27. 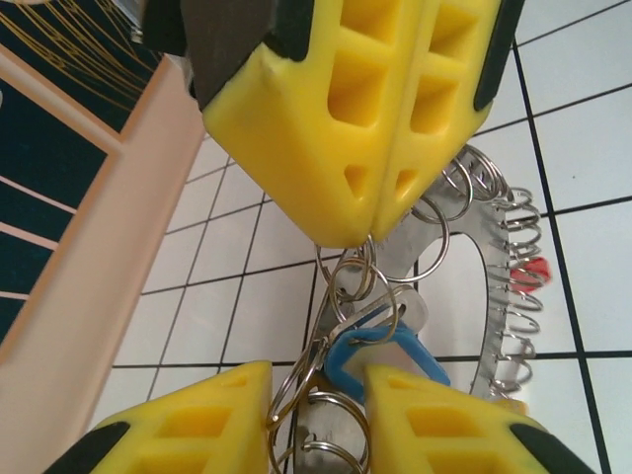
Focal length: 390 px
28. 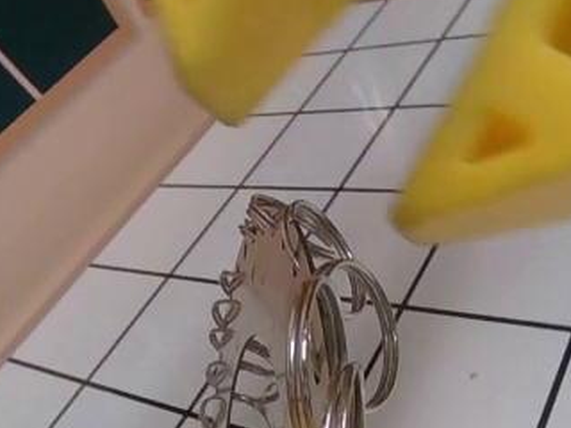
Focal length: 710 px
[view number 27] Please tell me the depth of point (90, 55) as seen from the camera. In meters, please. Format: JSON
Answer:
{"estimate_m": 0.595}
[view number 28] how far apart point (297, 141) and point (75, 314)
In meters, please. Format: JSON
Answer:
{"estimate_m": 0.226}
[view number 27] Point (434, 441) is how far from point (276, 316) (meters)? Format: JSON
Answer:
{"estimate_m": 0.322}
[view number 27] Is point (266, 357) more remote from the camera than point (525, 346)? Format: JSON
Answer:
{"estimate": true}
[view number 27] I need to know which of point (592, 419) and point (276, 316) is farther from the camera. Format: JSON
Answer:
{"estimate": "point (276, 316)"}
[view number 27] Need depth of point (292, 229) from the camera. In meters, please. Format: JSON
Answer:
{"estimate_m": 0.427}
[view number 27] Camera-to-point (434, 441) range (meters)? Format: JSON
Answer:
{"estimate_m": 0.059}
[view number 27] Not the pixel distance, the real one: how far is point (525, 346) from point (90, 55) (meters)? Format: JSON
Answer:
{"estimate_m": 0.688}
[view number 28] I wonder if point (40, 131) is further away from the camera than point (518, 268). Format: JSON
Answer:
{"estimate": true}
